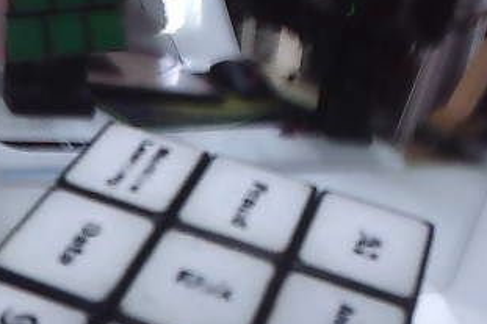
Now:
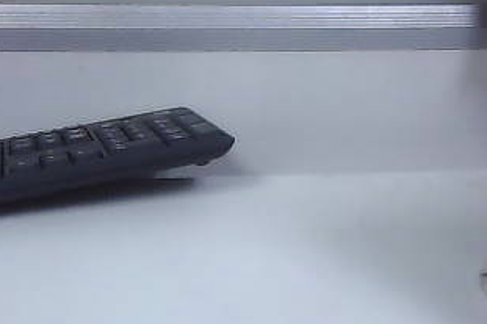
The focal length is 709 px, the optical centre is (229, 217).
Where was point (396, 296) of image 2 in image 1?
out of view
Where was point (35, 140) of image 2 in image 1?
out of view
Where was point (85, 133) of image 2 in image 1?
out of view
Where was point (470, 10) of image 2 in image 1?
out of view
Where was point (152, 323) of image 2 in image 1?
out of view
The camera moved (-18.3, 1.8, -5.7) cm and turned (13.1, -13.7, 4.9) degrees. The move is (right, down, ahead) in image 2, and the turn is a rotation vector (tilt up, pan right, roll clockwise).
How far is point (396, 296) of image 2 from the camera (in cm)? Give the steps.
In image 1: out of view, so can't triangulate
Depth by eye: about 38.1 cm
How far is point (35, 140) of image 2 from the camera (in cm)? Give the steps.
In image 1: out of view, so can't triangulate
Depth by eye: about 54.9 cm
